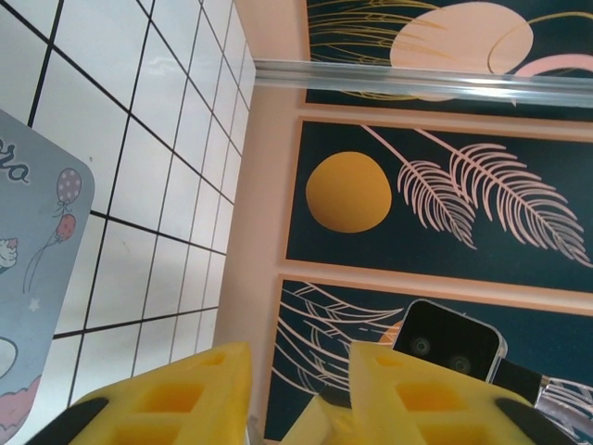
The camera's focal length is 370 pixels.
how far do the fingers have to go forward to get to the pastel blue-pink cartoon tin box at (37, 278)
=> I'd say 6.3 cm.
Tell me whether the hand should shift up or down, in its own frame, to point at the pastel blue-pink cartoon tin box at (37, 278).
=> The gripper should go down.
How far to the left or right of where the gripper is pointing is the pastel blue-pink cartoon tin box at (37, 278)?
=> Approximately 11.5 cm left.
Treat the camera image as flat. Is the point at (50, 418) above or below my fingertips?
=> The point at (50, 418) appears below the fingertips in the camera image.
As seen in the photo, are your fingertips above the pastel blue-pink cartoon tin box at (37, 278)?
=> No.
